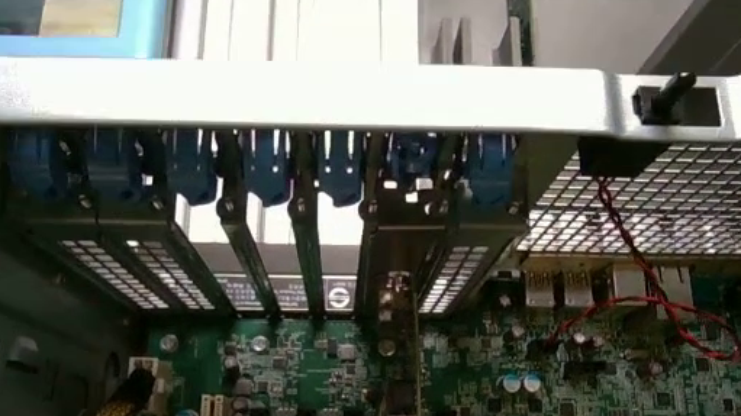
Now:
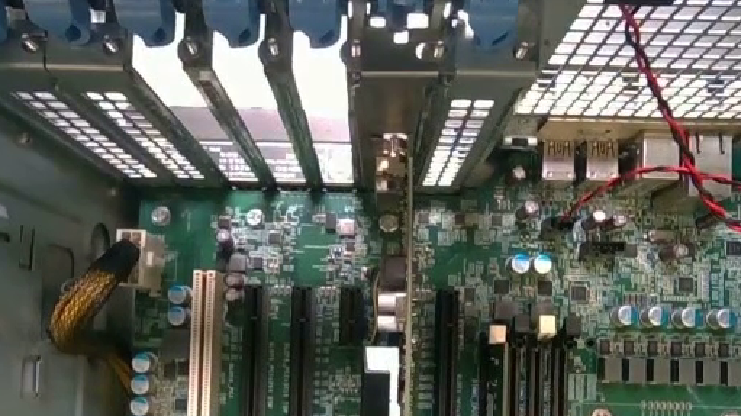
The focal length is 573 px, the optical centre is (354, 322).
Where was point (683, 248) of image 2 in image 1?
[658, 366]
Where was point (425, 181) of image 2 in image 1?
[421, 309]
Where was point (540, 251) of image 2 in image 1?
[528, 371]
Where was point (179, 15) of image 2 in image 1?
[219, 179]
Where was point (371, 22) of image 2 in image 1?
[385, 184]
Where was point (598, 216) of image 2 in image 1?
[578, 338]
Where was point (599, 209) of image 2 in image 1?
[578, 331]
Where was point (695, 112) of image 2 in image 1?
[655, 248]
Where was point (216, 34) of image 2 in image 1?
[251, 194]
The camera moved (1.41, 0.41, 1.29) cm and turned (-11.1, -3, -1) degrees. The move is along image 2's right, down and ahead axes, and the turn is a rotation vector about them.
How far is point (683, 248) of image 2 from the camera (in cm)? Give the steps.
Match in image 1: (658, 366)
Lens distortion: small
With the camera's turn undone = (658, 366) rotated by (11.1, 3, 1) degrees = (699, 260)
Disparity in x = 699 - 683 = 16 px
Pixels from centre = 699 - 354 = 345 px
Depth = (focal length * move right - pixels from centre * move ahead) / disparity = (573 * 1.41 - 345 * 1.29) / 16 = (807.93 - 445.05) / 16 = 362.88 / 16 = 22.7 cm
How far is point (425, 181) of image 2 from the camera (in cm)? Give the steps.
Match in image 1: (421, 309)
Lens distortion: small
With the camera's turn undone = (421, 309) rotated by (11.1, 3, 1) degrees = (455, 197)
Disparity in x = 455 - 425 = 30 px
Pixels from centre = 455 - 354 = 101 px
Depth = (focal length * move right - pixels from centre * move ahead) / disparity = (573 * 1.41 - 101 * 1.29) / 30 = (807.93 - 130.29) / 30 = 677.64 / 30 = 22.6 cm
